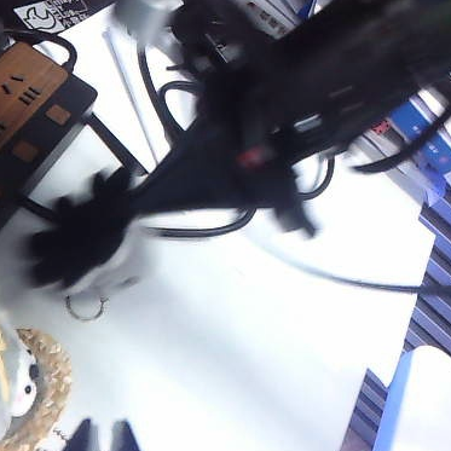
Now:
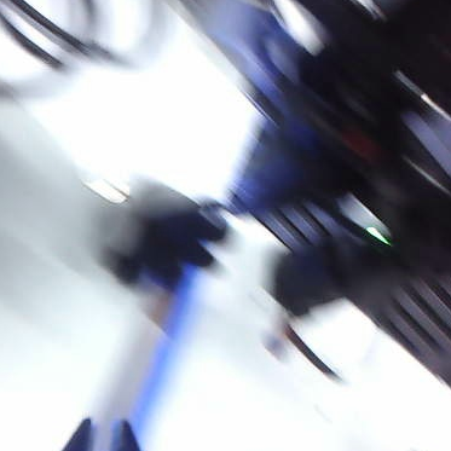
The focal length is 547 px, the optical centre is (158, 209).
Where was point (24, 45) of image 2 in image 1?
hidden
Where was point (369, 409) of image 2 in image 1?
out of view
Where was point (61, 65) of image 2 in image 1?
hidden
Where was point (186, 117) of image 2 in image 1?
[362, 247]
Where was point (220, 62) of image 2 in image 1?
[392, 189]
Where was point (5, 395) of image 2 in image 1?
out of view
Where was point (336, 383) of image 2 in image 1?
out of view
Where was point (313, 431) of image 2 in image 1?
out of view
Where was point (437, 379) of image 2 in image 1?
out of view
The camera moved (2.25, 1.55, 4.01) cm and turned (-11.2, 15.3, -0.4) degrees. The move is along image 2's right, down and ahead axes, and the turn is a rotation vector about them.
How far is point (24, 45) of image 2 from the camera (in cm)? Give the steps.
Match in image 1: hidden, so can't triangulate
Depth ≈ 40.3 cm
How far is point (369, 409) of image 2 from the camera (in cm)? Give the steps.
Match in image 1: out of view, so can't triangulate
Depth ≈ 49.3 cm
